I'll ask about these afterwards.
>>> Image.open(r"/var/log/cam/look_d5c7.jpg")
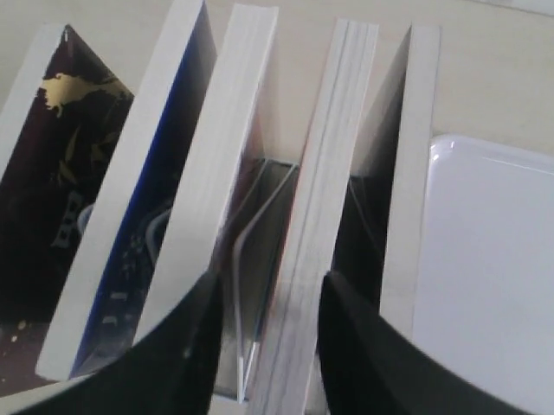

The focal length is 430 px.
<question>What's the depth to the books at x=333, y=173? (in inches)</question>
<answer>5.5 inches</answer>
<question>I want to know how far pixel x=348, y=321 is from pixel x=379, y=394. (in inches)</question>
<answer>1.0 inches</answer>
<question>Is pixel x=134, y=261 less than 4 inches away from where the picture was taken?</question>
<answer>nope</answer>
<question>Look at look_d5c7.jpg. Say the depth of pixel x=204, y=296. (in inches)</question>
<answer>3.9 inches</answer>
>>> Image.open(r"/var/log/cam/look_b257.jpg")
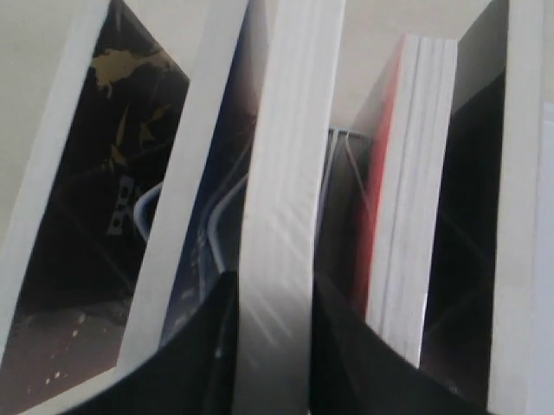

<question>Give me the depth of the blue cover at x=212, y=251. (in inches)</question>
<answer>6.4 inches</answer>
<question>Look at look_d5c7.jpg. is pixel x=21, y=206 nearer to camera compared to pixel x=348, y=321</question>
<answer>nope</answer>
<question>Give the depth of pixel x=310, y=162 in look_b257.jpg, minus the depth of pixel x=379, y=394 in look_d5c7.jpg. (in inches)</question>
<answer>1.3 inches</answer>
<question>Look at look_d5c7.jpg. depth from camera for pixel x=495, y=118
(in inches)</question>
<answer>14.3 inches</answer>
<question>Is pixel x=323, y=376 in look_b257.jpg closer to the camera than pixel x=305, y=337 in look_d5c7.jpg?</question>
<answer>yep</answer>
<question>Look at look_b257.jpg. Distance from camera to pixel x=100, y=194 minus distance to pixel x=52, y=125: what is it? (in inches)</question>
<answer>0.9 inches</answer>
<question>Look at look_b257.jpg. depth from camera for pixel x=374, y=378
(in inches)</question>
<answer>2.5 inches</answer>
